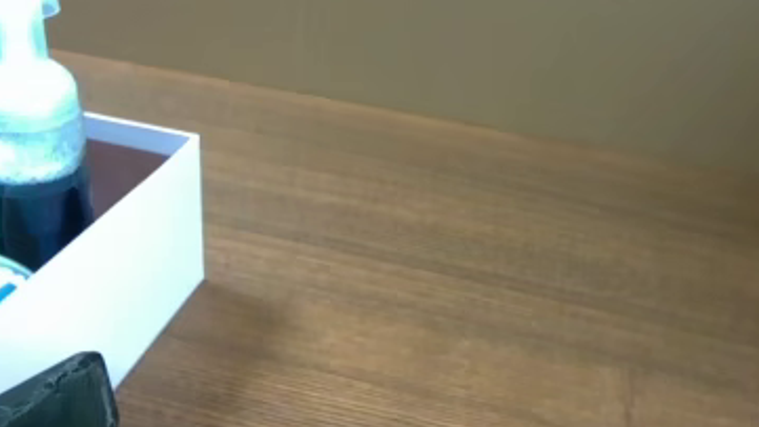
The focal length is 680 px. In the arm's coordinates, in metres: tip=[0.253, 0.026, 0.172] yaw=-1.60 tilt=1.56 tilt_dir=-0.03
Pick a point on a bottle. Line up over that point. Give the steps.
Bottle: at (24, 89)
Where the gripper would land: below the picture
Gap right in the picture ~ -0.185 m
Gap up in the picture ~ 0.204 m
Picture right, in the arm's axes = (cos(yaw), sin(yaw)) = (cos(-1.60), sin(-1.60)) = (-0.029, -1.000)
Picture up, in the arm's axes = (-sin(yaw), cos(yaw)) = (1.000, -0.029)
Move = gap right * picture right + gap up * picture up = -0.185 * (-0.029, -1.000) + 0.204 * (1.000, -0.029) = (0.209, 0.179) m
Goal = tip + move = (0.253, 0.026) + (0.209, 0.179) = (0.462, 0.205) m
Distance to move = sqrt(0.209**2 + 0.179**2) = 0.275 m
Lined up already (within 0.02 m)? 0.275 >= 0.02, so no
